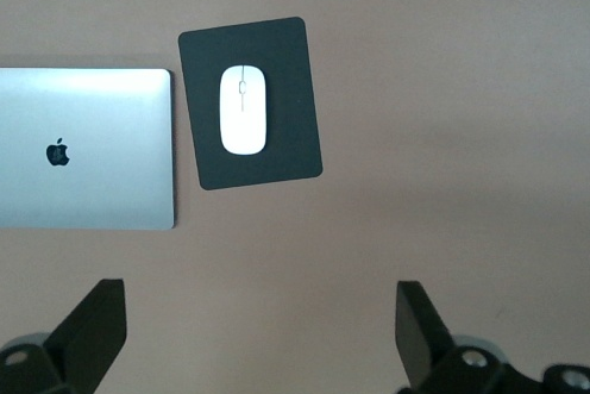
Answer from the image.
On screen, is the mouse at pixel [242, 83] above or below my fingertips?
Above
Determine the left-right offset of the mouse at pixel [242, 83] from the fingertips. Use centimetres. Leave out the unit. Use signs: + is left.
+5.0
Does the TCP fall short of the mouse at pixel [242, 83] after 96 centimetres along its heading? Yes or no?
No
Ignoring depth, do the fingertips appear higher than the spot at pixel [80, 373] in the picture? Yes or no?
Yes
